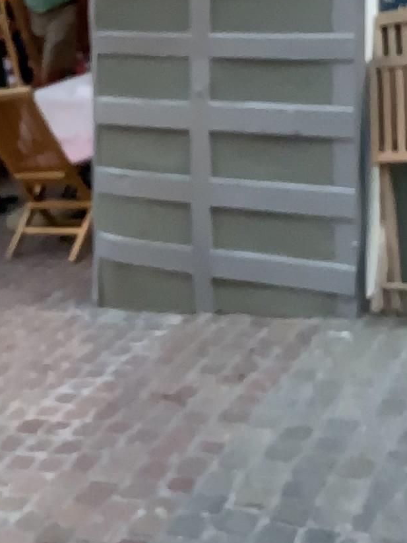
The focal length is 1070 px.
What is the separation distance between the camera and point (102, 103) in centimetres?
419

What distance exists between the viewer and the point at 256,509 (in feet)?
9.02

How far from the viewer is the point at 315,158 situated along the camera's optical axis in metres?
3.79

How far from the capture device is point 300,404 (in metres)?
3.25

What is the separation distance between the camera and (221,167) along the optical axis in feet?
13.1

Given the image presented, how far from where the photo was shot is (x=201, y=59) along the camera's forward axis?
3.90 m

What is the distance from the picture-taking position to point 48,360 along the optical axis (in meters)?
3.96

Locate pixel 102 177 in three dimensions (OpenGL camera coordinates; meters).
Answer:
(-0.40, 0.38, -4.26)

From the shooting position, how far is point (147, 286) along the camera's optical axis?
4.33 meters

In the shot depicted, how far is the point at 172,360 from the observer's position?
3716 mm

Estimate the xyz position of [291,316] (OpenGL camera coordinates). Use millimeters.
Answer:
(319, -160, -4011)

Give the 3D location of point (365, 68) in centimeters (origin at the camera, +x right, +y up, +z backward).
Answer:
(55, 69, -364)
